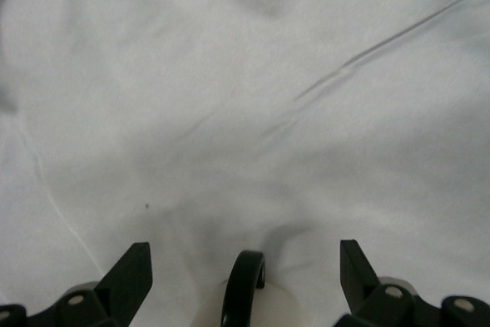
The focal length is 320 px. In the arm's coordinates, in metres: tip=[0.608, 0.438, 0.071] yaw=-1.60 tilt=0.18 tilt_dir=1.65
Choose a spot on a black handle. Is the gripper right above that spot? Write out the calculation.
Black handle: at (244, 284)
Spot straight below the gripper: (269, 197)
Gap right in the image ~ -0.003 m
Gap up in the image ~ -0.026 m
Image right, in the arm's axes = (cos(yaw), sin(yaw)) = (cos(-1.60), sin(-1.60)) = (-0.029, -1.000)
Image up, in the arm's axes = (-sin(yaw), cos(yaw)) = (1.000, -0.029)
Move = gap right * image right + gap up * image up = -0.003 * (-0.029, -1.000) + (-0.026) * (1.000, -0.029) = (-0.026, 0.004) m
New position = tip + move = (0.608, 0.438) + (-0.026, 0.004) = (0.582, 0.442) m
Distance to move = sqrt((-0.026)**2 + 0.004**2) = 0.026 m
Lined up (within 0.02 m)? 0.026 >= 0.02, so no
